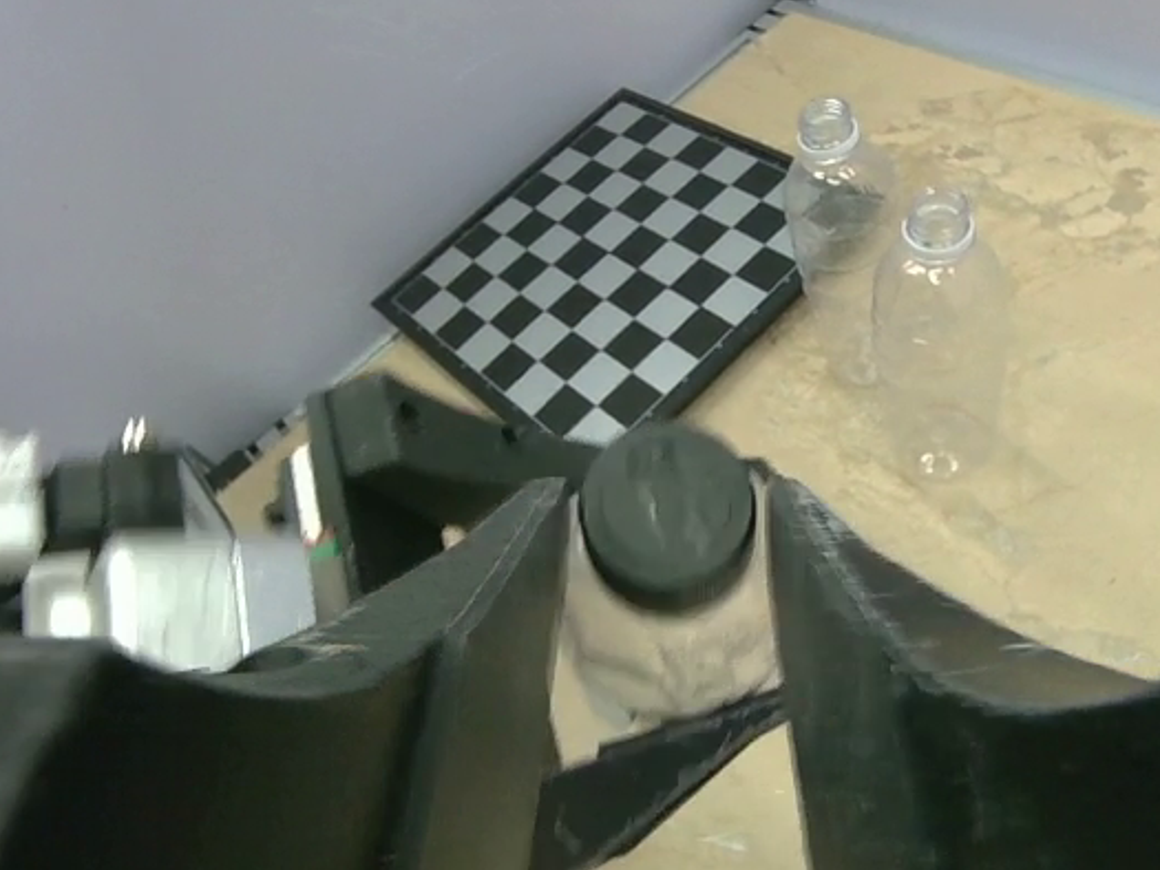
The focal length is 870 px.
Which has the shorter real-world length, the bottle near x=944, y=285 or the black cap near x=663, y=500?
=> The black cap
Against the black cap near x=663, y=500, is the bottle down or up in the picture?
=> Up
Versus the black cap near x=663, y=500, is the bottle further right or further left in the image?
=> Right
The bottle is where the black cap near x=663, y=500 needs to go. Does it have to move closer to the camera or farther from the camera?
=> Farther
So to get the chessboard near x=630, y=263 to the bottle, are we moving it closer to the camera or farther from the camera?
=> Closer
